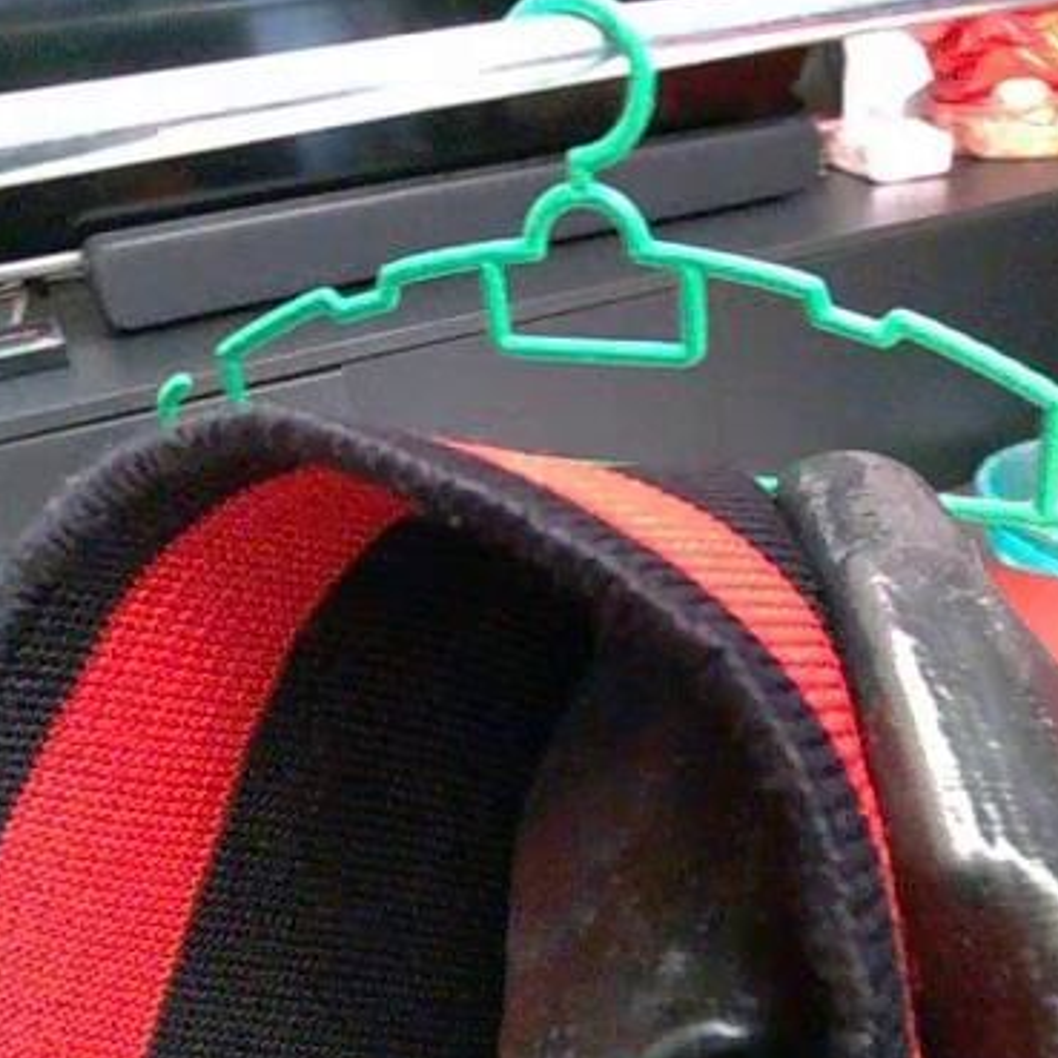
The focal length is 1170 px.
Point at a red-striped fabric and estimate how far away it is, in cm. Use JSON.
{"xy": [104, 858], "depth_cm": 7.9}
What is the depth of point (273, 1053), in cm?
8.6
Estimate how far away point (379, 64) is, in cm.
34.9
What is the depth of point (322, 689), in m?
0.08
